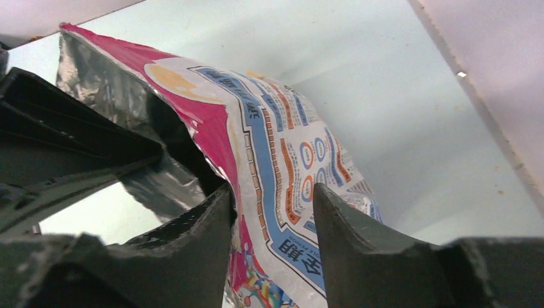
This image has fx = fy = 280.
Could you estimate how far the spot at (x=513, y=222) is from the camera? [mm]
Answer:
Roughly 414 mm.
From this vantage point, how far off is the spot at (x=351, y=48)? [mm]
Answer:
472 mm, roughly.
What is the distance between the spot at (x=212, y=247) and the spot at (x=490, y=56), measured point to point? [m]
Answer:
Roughly 0.511 m.
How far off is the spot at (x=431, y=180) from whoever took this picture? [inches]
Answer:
Looks like 16.8 in.
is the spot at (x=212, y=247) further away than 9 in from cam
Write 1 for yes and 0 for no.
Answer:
0
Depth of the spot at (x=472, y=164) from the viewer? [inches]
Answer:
Somewhere near 17.0 in.
